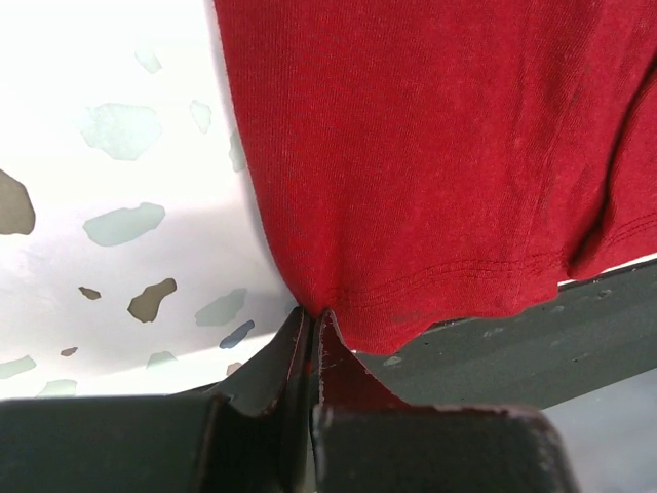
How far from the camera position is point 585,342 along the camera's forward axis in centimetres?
22.8

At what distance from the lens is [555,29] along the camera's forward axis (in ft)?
0.366

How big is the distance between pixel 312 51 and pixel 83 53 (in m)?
0.050

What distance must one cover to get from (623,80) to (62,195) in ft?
0.560

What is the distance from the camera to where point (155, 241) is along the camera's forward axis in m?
0.114

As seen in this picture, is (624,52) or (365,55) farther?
(624,52)

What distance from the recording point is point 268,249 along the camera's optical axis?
0.421ft

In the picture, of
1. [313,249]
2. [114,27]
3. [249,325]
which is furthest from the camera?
[249,325]

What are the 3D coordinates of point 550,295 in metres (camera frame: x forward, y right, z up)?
(0.178, 0.096, -0.020)

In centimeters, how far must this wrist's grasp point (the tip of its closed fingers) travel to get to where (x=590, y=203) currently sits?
11.7

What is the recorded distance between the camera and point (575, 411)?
0.289 m

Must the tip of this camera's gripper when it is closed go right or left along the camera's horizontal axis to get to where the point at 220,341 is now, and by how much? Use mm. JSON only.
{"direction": "left", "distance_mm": 33}

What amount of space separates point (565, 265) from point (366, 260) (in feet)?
0.317

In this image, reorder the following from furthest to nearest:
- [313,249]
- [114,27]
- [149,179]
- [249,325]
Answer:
[249,325] → [313,249] → [149,179] → [114,27]

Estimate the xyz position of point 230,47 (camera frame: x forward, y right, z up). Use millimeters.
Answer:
(90, -24, 46)

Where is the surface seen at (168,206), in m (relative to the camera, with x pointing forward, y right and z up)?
(0.110, -0.046, 0.012)

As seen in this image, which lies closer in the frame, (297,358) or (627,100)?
(297,358)

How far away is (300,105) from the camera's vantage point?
0.101 metres

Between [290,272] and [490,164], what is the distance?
75 millimetres

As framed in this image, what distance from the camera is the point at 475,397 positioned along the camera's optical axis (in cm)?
22.1

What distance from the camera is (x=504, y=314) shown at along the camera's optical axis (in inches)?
6.68

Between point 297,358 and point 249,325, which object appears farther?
point 249,325

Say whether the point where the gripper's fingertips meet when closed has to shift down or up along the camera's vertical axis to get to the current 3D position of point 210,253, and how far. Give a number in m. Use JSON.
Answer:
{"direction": "up", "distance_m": 0.023}

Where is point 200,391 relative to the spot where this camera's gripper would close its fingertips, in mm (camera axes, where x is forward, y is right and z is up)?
(9, -45, -32)

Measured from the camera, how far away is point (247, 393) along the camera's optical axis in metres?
0.073

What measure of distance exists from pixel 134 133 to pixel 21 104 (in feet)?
0.073

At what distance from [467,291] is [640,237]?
83 mm
